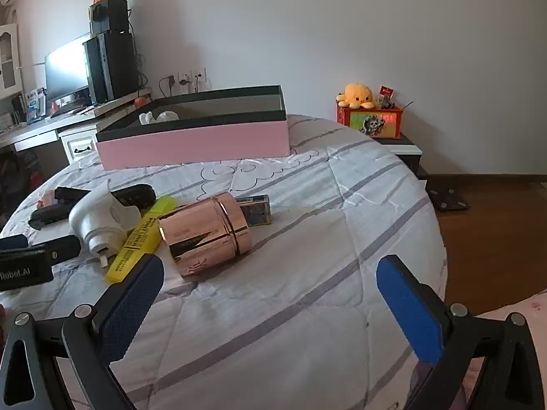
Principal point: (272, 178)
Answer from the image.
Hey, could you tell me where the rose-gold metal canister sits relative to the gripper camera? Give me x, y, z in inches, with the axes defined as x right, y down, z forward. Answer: (-1.5, 1.2, 5.9)
